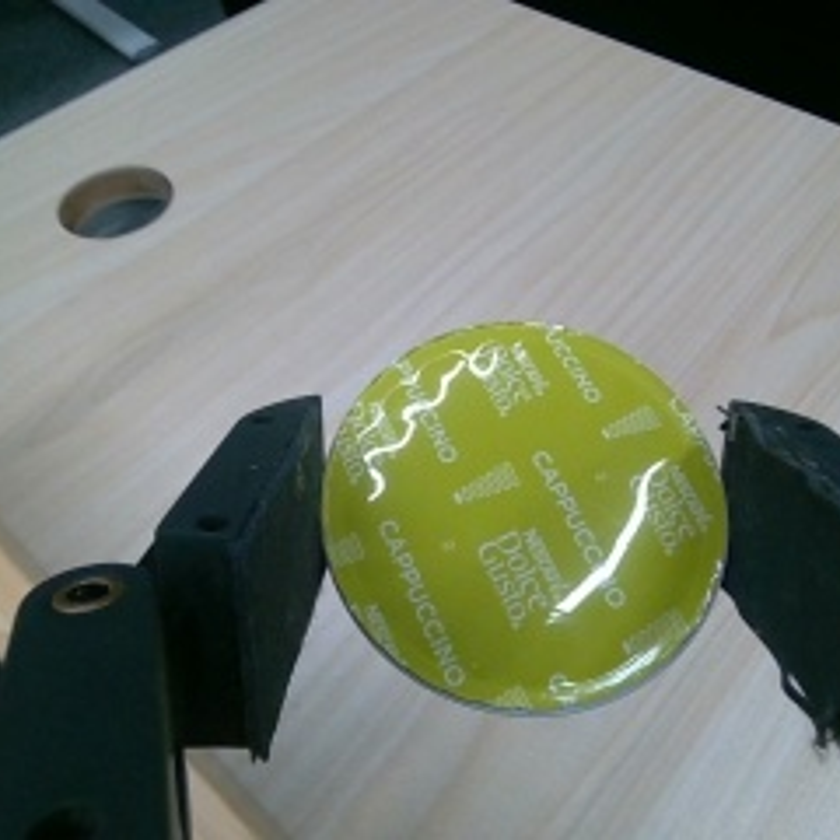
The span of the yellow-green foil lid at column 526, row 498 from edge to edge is 4.6 centimetres.
